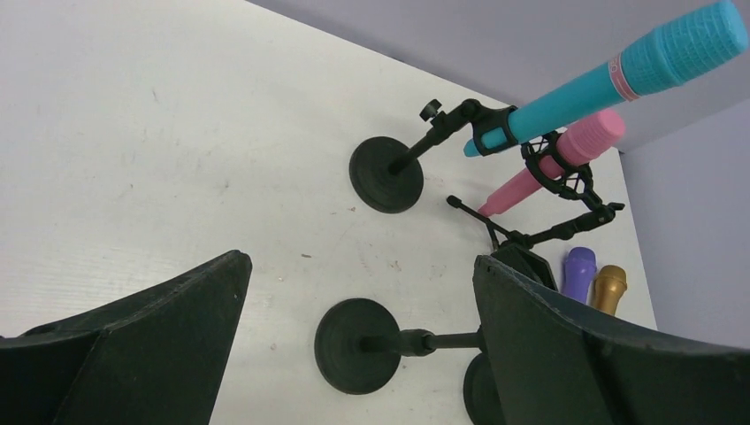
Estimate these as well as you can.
* **fingertip distance (the mic located at (696, 42)):** 267 millimetres
